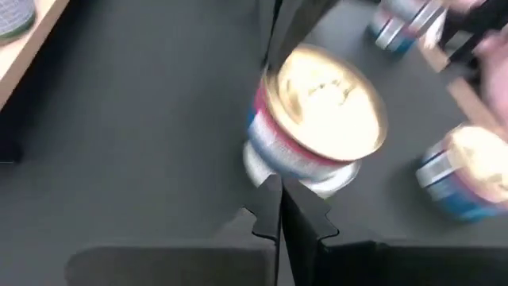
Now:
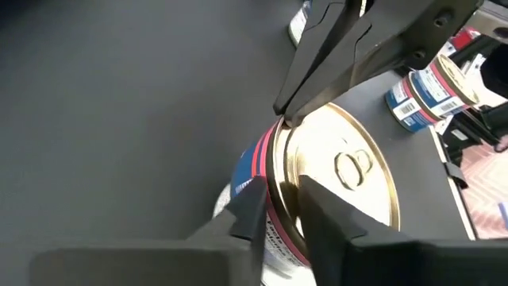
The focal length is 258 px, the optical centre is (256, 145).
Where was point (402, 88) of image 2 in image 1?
[381, 15]
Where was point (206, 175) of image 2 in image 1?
[232, 137]
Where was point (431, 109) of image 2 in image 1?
[412, 23]
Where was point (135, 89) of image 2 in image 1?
[158, 94]
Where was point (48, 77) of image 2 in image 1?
[100, 106]
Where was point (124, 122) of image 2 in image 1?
[160, 119]
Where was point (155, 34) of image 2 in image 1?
[156, 50]
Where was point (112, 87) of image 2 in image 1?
[142, 98]
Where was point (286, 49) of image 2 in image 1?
[262, 22]
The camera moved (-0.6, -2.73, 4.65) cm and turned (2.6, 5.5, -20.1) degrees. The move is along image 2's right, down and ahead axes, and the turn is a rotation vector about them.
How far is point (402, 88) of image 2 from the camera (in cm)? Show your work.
Match in image 1: (381, 15)
Lens distortion: small
With the camera's turn undone = (381, 15) rotated by (-2.6, -5.5, 20.1) degrees = (382, 78)
Parallax in x = 382 - 402 = -20 px
Pixels from centre = 382 - 256 = 126 px
Depth = (focal length * move right - pixels from centre * move ahead) / parallax = (258 * (-0.6) - 126 * 4.65) / (-20) = (-154.8 - 585.9) / (-20) = -740.7 / (-20) = 37.0 cm
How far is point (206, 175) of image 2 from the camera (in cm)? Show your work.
Match in image 1: (232, 137)
Lens distortion: small
With the camera's turn undone = (232, 137) rotated by (-2.6, -5.5, 20.1) degrees = (210, 136)
Parallax in y = 136 - 175 = -39 px
Pixels from centre = 136 - 145 = -9 px
Depth = (focal length * move down - pixels from centre * move ahead) / parallax = (258 * (-2.73) - (-9) * 4.65) / (-39) = (-704.34 - (-41.85)) / (-39) = -662.49 / (-39) = 17.0 cm
